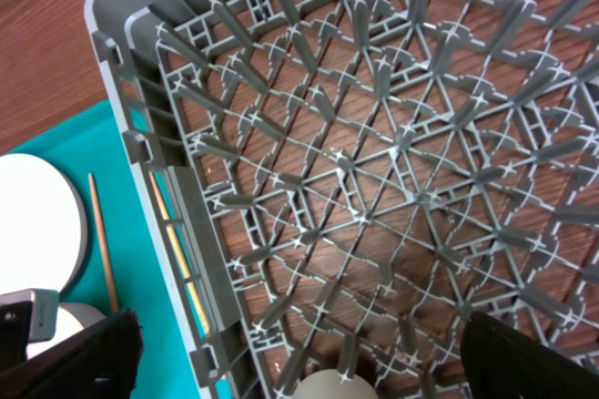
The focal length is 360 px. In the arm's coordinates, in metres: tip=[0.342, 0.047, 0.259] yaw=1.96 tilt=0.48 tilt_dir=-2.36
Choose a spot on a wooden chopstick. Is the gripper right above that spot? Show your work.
Wooden chopstick: pixel (92, 178)
Going straight down, the gripper lands at: (352, 238)
Gap right in the picture ~ -0.304 m
Gap up in the picture ~ 0.060 m
Picture right, in the arm's axes = (cos(yaw), sin(yaw)) = (cos(1.96), sin(1.96)) = (-0.379, 0.925)
Picture up, in the arm's axes = (-sin(yaw), cos(yaw)) = (-0.925, -0.379)
Move = gap right * picture right + gap up * picture up = -0.304 * (-0.379, 0.925) + 0.060 * (-0.925, -0.379) = (0.060, -0.304) m
Goal = tip + move = (0.342, 0.047) + (0.060, -0.304) = (0.402, -0.257) m
Length of the move = sqrt(0.060**2 + (-0.304)**2) = 0.310 m
Lined up (within 0.02 m)? 0.310 >= 0.02, so no
